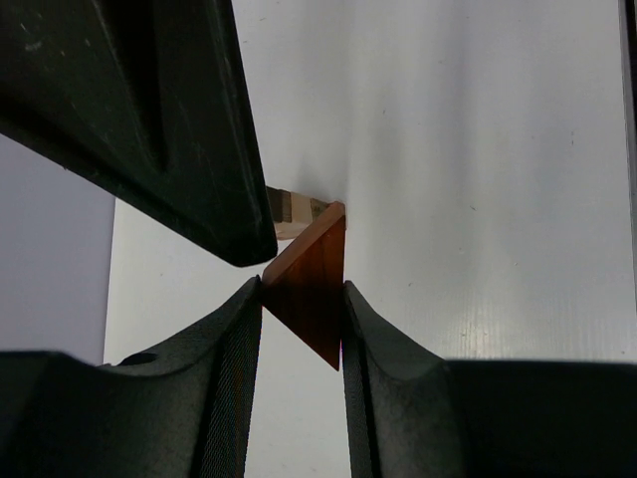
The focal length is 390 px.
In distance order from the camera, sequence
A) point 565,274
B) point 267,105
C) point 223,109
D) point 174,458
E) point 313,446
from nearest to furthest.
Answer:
point 174,458 → point 223,109 → point 565,274 → point 313,446 → point 267,105

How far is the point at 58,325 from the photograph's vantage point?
0.594 metres

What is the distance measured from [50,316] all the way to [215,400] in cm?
63.7

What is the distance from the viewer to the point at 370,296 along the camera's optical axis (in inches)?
15.28

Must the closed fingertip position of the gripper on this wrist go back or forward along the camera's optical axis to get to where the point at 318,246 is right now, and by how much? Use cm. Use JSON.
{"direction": "back", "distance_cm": 1.8}

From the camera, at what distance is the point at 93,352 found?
2.081 ft

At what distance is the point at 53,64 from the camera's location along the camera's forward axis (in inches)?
3.17

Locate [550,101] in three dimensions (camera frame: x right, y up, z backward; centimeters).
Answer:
(19.1, 11.5, -31.5)

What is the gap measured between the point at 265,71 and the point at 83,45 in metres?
0.459

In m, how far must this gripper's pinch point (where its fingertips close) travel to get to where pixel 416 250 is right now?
0.239

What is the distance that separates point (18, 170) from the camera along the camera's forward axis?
22.03 inches

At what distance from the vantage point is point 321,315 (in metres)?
0.140

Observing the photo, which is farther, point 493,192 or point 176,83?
point 493,192

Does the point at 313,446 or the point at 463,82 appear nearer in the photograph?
the point at 463,82

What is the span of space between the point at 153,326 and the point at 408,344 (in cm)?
56.8

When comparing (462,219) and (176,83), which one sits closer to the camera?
(176,83)

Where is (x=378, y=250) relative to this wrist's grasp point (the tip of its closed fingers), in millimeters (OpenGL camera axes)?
(67, 9, -239)

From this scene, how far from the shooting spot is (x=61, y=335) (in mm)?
596

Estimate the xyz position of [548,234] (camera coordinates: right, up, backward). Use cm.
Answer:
(18.4, 0.6, -30.7)

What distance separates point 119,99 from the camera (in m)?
0.084

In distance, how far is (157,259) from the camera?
0.589m

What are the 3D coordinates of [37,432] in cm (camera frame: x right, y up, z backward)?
(-2.6, -1.8, -3.6)

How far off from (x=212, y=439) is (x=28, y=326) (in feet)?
2.066

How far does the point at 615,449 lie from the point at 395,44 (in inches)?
17.07

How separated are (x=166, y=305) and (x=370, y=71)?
0.419m

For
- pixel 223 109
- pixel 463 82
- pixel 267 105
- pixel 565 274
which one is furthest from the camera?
pixel 267 105

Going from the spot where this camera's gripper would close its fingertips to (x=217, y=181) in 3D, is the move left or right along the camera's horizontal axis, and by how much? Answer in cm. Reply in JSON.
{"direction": "left", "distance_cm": 1.9}
